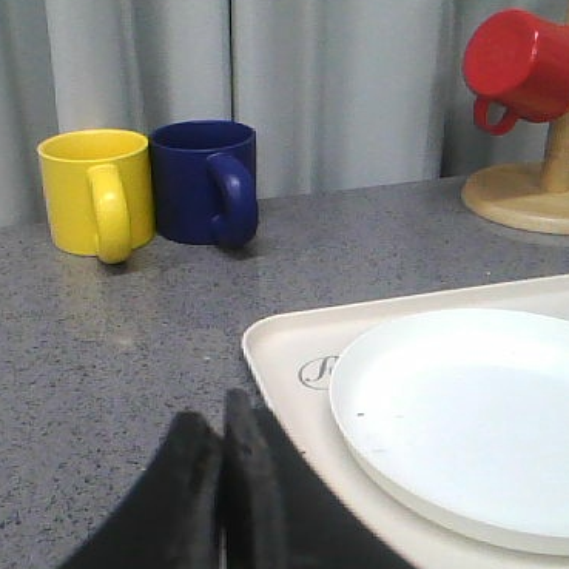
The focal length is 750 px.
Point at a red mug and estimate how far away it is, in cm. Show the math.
Pixel: (529, 63)
Opposite edges: (517, 10), (543, 121)
Apparent size = sqrt((543 - 517)**2 + (121 - 10)**2) = 114 px
Actual size ~ 8.7 cm
Distance from the camera = focal length * actual size / apparent size = 750 * 8.7 / 114 = 57.2 cm
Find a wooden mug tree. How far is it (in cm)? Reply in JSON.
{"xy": [560, 198], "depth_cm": 64.2}
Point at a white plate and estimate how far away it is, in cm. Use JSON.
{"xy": [535, 434], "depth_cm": 38.6}
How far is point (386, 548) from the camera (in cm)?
7.7
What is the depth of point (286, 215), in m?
0.67
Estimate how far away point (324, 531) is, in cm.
8.1
